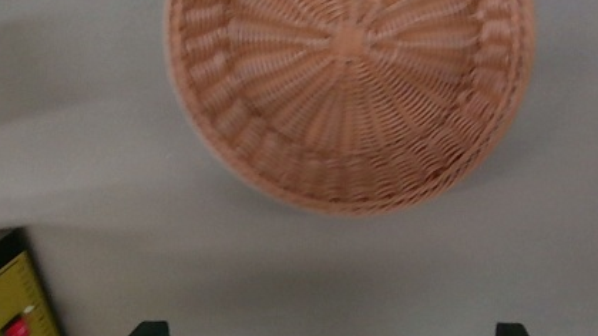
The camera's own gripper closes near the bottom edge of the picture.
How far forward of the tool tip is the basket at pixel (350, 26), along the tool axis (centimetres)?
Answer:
33.2
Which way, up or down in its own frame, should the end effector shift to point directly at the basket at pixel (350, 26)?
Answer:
up
